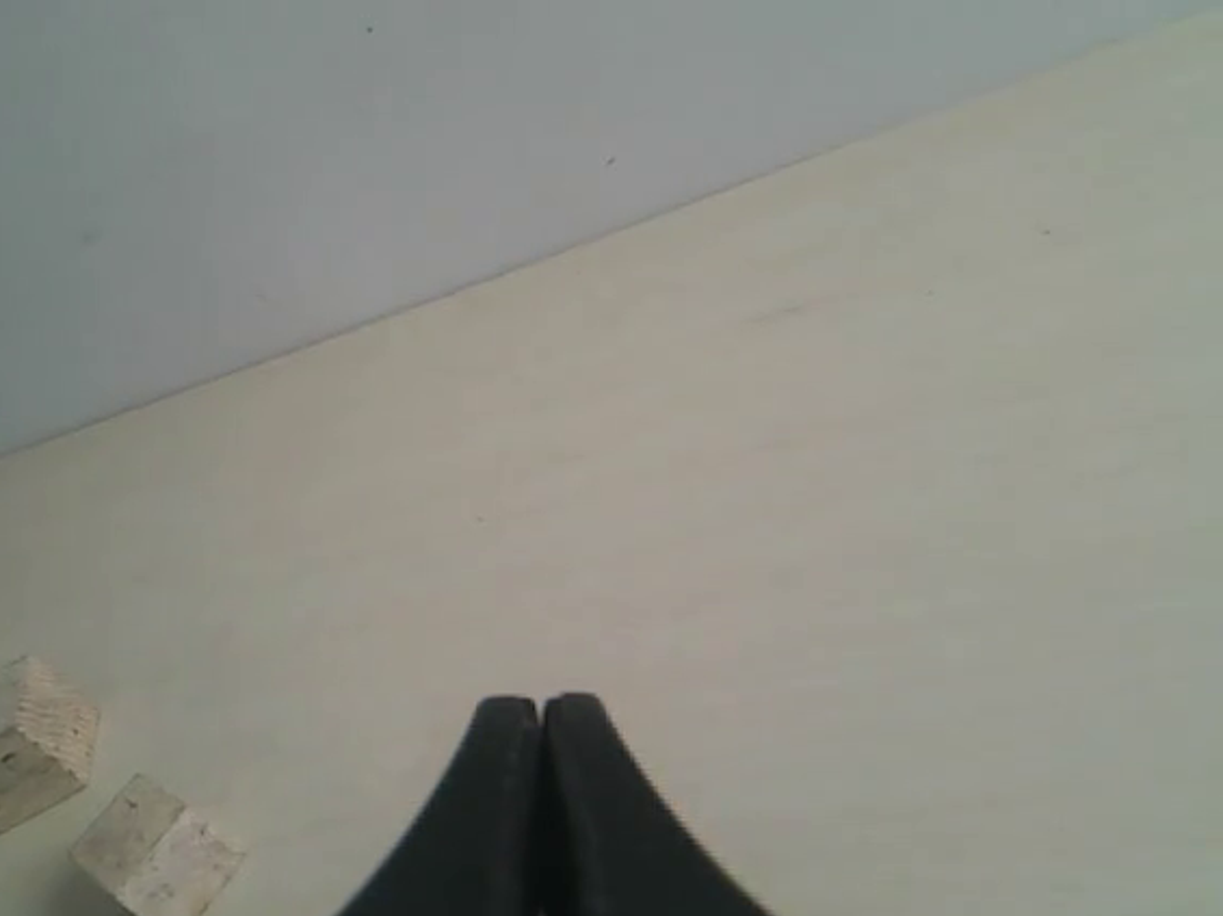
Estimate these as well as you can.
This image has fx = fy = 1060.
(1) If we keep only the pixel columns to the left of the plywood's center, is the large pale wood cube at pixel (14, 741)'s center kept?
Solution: yes
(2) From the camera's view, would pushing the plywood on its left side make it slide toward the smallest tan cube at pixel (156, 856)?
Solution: no
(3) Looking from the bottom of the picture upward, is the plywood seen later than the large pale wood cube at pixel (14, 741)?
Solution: yes
